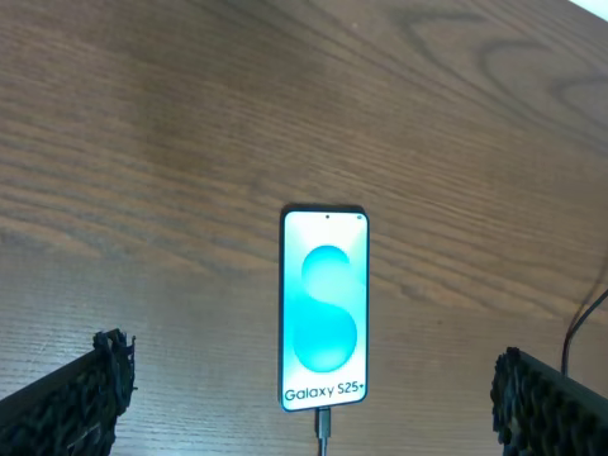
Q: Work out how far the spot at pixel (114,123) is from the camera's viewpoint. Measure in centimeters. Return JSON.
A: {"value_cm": 28.8}
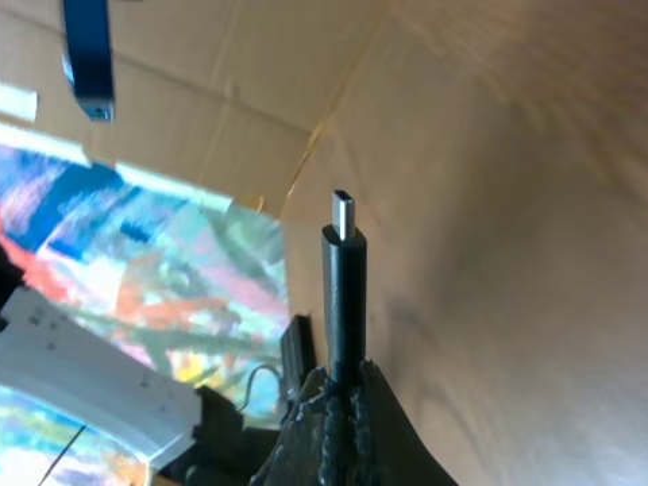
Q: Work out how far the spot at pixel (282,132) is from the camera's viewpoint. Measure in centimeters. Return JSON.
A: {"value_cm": 85.8}
